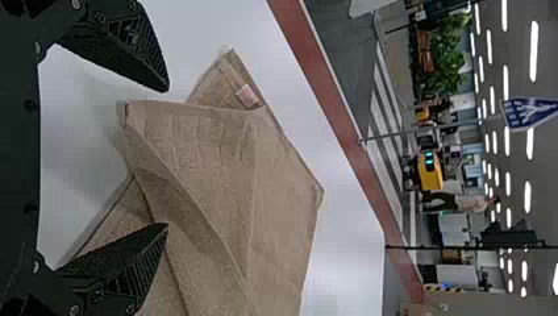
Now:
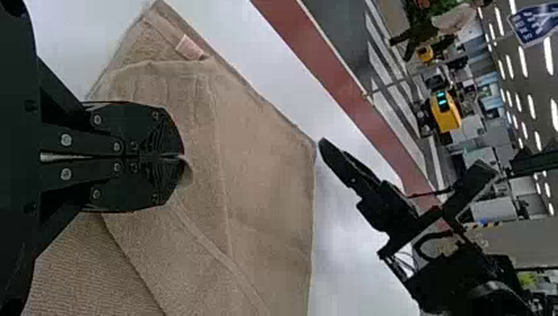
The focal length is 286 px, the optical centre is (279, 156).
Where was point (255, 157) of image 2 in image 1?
[277, 196]
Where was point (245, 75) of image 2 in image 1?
[280, 121]
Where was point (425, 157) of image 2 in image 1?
[404, 210]
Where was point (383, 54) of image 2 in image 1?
[384, 105]
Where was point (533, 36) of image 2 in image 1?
[519, 123]
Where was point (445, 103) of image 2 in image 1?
[431, 163]
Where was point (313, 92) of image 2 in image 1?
[329, 143]
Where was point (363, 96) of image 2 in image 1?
[358, 141]
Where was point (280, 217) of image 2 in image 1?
[286, 254]
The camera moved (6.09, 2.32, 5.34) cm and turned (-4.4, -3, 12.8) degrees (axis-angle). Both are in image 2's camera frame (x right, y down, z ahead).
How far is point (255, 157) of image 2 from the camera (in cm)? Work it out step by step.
Match in image 1: (277, 196)
Lens distortion: small
Corrected for the turn = (277, 196) rotated by (4.4, 3, -12.8) degrees = (298, 172)
Parallax in x = 298 − 255 = 43 px
Pixels from centre = 298 − 279 = 19 px
Depth = (focal length × move right − pixels from centre × move ahead) ÷ parallax = (286 × 6.09 − 19 × 5.34) ÷ 43 = (1741.74 − 101.46) ÷ 43 = 1640.28 ÷ 43 = 38.1 cm
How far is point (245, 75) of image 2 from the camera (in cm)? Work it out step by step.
Match in image 1: (280, 121)
Lens distortion: small
Corrected for the turn = (280, 121) rotated by (4.4, 3, -12.8) degrees = (285, 98)
Parallax in x = 285 − 245 = 40 px
Pixels from centre = 285 − 279 = 6 px
Depth = (focal length × move right − pixels from centre × move ahead) ÷ parallax = (286 × 6.09 − 6 × 5.34) ÷ 40 = (1741.74 − 32.04) ÷ 40 = 1709.7 ÷ 40 = 42.7 cm
